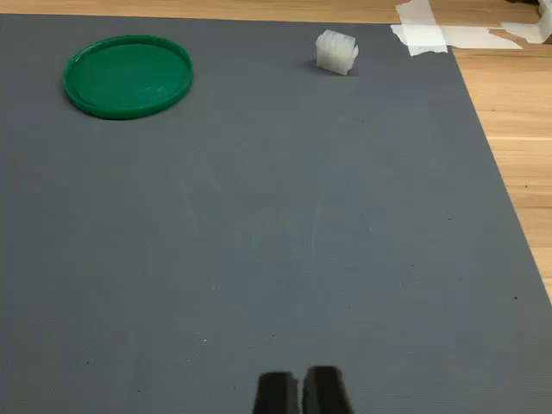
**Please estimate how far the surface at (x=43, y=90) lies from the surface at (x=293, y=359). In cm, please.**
Looks like 25.5 centimeters.

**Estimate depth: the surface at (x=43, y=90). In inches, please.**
Approximately 14.3 inches.

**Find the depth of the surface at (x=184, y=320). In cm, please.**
The camera is 25.2 centimeters from the surface at (x=184, y=320).

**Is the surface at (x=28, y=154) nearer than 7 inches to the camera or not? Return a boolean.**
false

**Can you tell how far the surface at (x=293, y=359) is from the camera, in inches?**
About 9.5 inches.

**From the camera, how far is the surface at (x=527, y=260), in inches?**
That's 11.0 inches.

